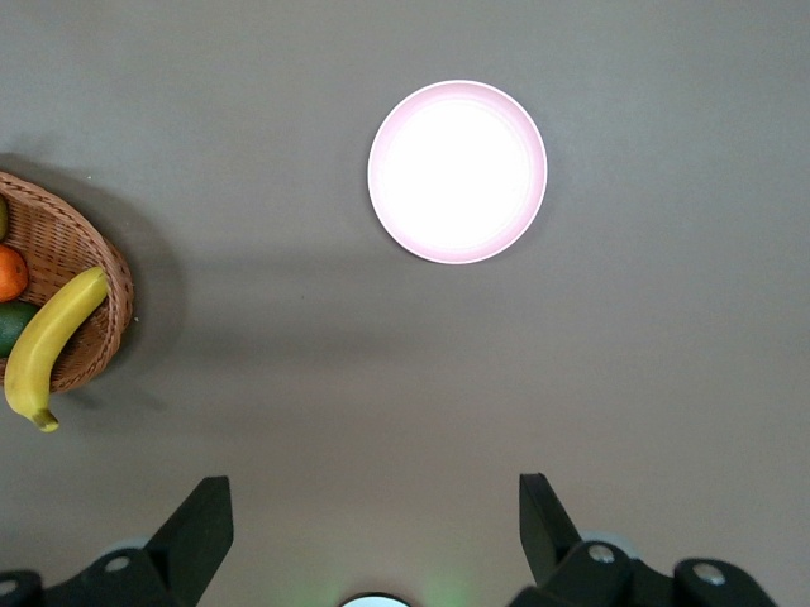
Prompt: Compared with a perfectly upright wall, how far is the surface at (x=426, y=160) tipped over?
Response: 89 deg

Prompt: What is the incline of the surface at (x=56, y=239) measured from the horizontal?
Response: 5 deg

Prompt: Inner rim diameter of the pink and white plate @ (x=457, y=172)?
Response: 0.179 m

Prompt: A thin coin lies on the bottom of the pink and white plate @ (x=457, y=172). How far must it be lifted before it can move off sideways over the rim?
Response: 0.016 m

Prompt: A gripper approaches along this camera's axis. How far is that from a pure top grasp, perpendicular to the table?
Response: 13 deg

